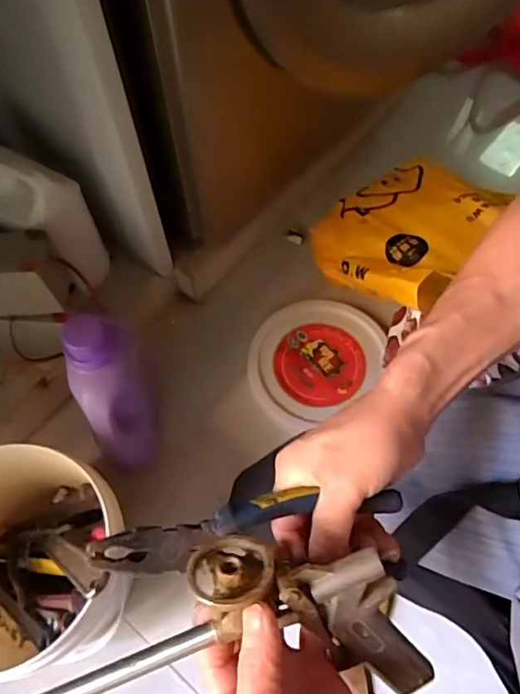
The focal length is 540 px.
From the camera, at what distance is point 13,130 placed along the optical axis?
2.647ft

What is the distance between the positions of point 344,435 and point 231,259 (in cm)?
62.4

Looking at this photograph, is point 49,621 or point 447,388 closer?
point 447,388

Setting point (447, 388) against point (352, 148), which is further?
point (352, 148)

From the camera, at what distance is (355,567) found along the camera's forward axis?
0.307 metres

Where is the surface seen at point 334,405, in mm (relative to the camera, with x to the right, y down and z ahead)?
(111, 88, 804)

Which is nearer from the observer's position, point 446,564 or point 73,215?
point 446,564

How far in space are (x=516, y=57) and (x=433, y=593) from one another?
108.9 centimetres

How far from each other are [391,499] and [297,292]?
62.7 cm

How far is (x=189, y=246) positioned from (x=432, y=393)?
573mm

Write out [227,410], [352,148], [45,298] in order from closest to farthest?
[45,298] < [227,410] < [352,148]

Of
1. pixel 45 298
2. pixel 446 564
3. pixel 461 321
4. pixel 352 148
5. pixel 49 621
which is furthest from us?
pixel 352 148

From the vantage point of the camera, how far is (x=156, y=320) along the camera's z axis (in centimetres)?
89.3

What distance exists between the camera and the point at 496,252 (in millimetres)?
395

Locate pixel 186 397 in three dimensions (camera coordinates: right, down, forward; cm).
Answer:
(-11.0, 7.6, 80.3)

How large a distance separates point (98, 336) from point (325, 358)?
0.373 metres

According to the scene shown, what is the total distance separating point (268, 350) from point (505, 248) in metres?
0.483

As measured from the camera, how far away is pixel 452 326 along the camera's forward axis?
37.0 centimetres

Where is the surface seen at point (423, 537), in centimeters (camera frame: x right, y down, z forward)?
(14.2, 16.5, 46.4)

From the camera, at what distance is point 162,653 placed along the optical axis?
30.4cm

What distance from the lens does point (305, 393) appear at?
814 mm

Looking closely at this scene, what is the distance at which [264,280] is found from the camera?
0.949 m

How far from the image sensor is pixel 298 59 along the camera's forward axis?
2.098 ft
